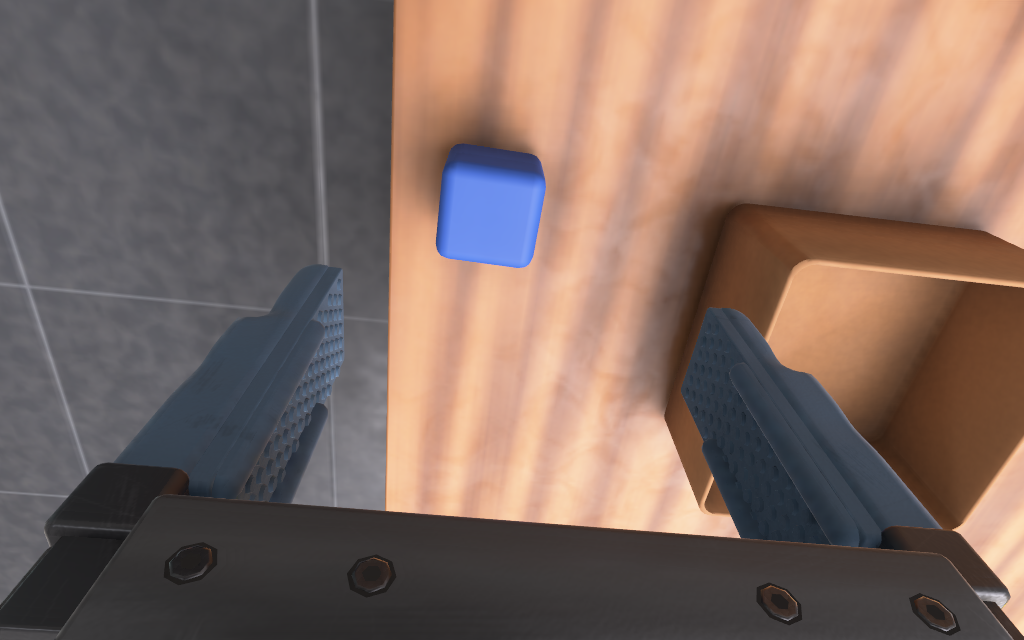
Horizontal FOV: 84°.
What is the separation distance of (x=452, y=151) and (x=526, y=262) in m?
0.067

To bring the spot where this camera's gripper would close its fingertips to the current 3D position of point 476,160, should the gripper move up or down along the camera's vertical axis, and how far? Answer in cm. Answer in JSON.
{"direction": "up", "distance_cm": 7.9}

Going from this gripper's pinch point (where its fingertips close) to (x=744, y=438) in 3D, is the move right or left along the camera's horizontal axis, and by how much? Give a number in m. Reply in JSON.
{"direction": "right", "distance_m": 0.047}

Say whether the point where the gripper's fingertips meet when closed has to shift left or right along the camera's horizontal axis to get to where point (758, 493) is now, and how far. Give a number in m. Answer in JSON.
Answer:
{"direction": "right", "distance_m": 0.048}

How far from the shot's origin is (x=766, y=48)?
0.284 metres

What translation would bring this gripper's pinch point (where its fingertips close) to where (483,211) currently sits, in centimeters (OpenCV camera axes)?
(-1.6, -5.5, 11.8)

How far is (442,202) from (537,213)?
46 mm

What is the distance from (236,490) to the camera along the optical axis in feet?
0.266

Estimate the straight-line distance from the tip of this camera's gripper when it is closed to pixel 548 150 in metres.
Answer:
0.181

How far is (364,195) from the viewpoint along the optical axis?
3.506 feet

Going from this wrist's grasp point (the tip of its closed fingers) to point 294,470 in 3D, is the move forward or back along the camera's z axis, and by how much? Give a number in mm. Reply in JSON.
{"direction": "back", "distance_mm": 41}

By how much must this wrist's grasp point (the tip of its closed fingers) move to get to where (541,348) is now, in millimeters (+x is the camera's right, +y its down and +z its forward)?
(16, 15, 214)

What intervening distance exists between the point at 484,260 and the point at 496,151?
58 mm

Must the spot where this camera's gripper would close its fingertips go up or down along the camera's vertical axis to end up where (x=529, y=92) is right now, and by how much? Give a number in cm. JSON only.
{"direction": "up", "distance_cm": 12.1}

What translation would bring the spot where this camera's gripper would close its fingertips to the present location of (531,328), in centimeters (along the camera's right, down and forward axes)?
(1.0, 0.2, 20.7)

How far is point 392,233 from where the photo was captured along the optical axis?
1.077ft

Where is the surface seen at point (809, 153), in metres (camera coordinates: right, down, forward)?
(0.162, -0.091, 0.309)

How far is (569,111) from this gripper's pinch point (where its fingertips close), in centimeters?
18.5

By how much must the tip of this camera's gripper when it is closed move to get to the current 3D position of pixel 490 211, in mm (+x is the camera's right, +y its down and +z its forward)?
(-13, -55, 118)

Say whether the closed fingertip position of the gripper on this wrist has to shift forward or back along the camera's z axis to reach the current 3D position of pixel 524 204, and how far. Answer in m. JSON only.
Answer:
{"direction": "forward", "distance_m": 0.116}
